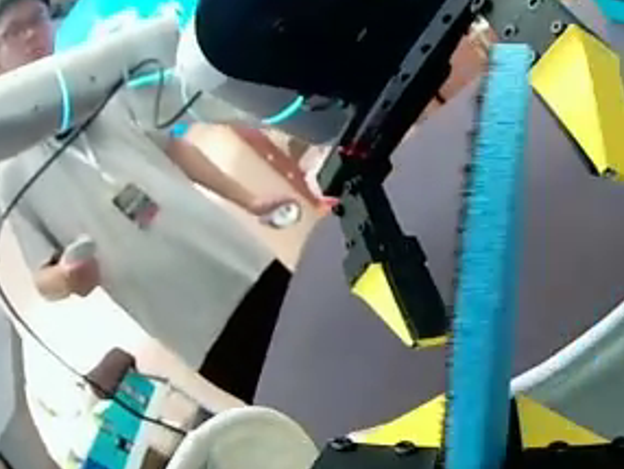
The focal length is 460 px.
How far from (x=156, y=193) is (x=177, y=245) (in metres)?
0.122

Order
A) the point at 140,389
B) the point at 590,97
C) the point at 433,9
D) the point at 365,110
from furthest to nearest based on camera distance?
the point at 140,389
the point at 365,110
the point at 433,9
the point at 590,97

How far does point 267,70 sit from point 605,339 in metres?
0.157

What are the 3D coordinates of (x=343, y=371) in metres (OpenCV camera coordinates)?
(0.025, 0.128, 0.423)

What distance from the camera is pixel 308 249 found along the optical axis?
2.820 ft

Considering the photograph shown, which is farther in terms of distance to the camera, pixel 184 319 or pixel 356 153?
pixel 184 319

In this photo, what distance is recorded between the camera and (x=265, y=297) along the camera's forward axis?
1035mm

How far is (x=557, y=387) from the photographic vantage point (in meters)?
0.113

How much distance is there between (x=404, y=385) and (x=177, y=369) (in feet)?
6.795

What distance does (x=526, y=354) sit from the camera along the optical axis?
0.236 metres

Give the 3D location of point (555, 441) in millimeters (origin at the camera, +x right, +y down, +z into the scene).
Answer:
(45, 43, 76)

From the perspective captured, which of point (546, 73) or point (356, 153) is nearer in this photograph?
point (546, 73)

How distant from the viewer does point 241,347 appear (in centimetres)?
100.6

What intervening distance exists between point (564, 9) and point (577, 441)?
0.353 feet

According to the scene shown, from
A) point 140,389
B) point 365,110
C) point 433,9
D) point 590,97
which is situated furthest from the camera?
point 140,389

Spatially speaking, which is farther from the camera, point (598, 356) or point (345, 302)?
point (345, 302)

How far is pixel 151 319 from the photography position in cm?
97.8

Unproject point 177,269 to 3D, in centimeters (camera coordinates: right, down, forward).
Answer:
(-29.7, 7.3, 97.2)

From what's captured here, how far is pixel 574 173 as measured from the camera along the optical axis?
1.012 feet

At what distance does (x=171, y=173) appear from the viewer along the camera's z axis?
1024 mm

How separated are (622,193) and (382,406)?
0.233 metres

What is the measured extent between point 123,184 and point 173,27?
0.419m

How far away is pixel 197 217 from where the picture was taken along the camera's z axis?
1.012m
